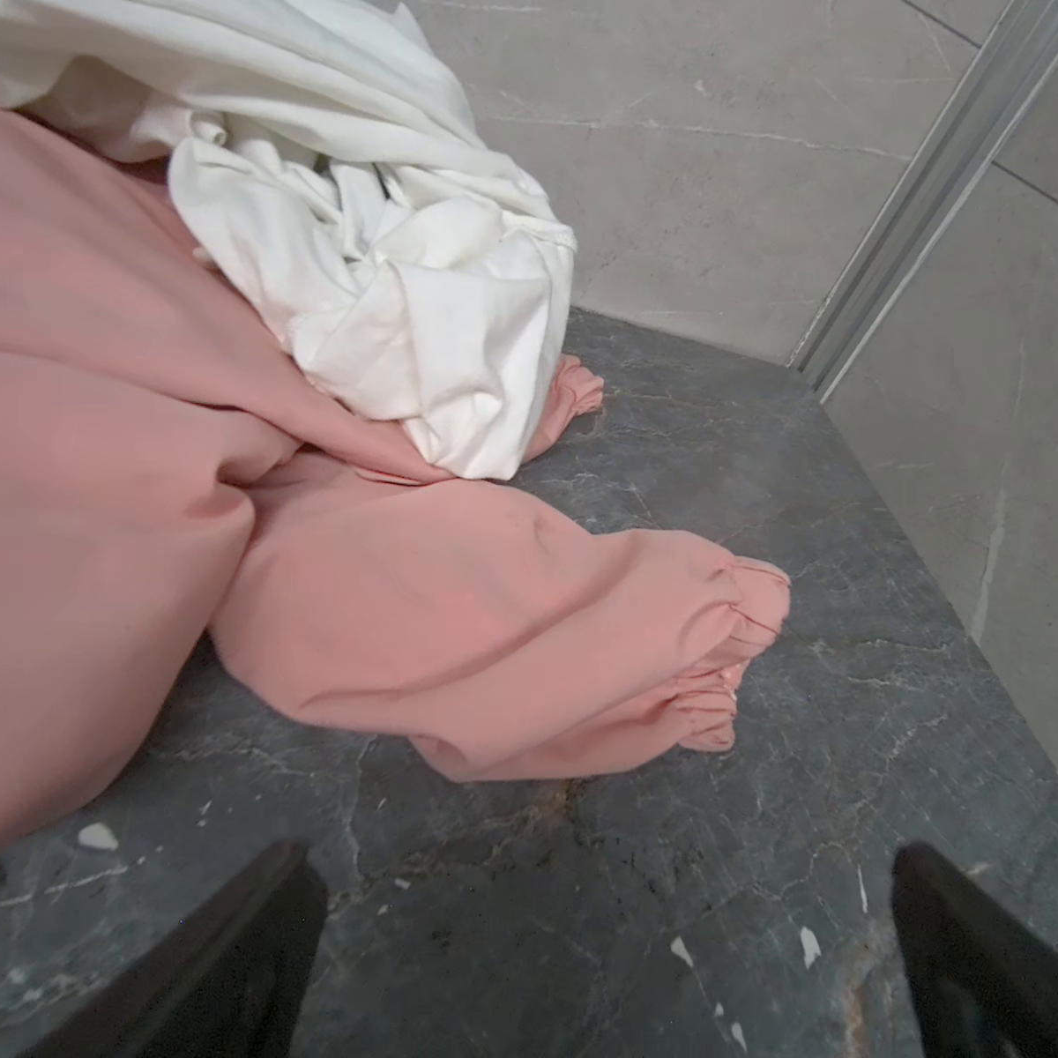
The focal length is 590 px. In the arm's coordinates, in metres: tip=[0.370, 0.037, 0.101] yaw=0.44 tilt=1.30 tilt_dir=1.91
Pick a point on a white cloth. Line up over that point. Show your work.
White cloth: pixel (411, 200)
Going straight down, the gripper lands at: (475, 999)
Gap right in the picture ≈ -0.087 m
Gap up in the picture ≈ 0.253 m
Picture right, in the arm's axes = (cos(yaw), sin(yaw)) = (cos(0.44), sin(0.44)) = (0.905, 0.426)
Picture up, in the arm's axes = (-sin(yaw), cos(yaw)) = (-0.426, 0.905)
Move = gap right * picture right + gap up * picture up = -0.087 * (0.905, 0.426) + 0.253 * (-0.426, 0.905) = (-0.187, 0.192) m
Target = tip + move = (0.370, 0.037) + (-0.187, 0.192) = (0.183, 0.229) m
Distance to move = sqrt((-0.187)^2 + 0.192^2) = 0.268 m
Lined up before the move (within 0.02 m)? 0.268 >= 0.02, so no
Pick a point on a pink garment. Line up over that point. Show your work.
Pink garment: pixel (82, 487)
Going straight down, the gripper lands at: (475, 999)
Gap right in the picture ≈ -0.122 m
Gap up in the picture ≈ 0.079 m
Picture right, in the arm's axes = (cos(yaw), sin(yaw)) = (cos(0.44), sin(0.44)) = (0.905, 0.426)
Picture up, in the arm's axes = (-sin(yaw), cos(yaw)) = (-0.426, 0.905)
Move = gap right * picture right + gap up * picture up = -0.122 * (0.905, 0.426) + 0.079 * (-0.426, 0.905) = (-0.144, 0.020) m
Target = tip + move = (0.370, 0.037) + (-0.144, 0.020) = (0.226, 0.057) m
Distance to move = sqrt((-0.144)^2 + 0.020^2) = 0.145 m
Lined up before the move (within 0.02 m)? 0.145 >= 0.02, so no
